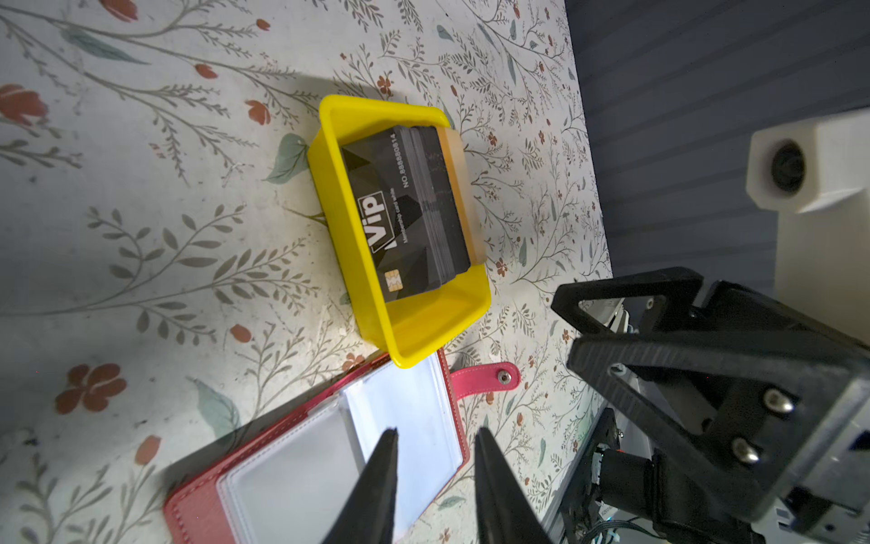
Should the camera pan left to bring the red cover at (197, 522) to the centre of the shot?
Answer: yes
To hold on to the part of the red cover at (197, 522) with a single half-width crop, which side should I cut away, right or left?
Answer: right
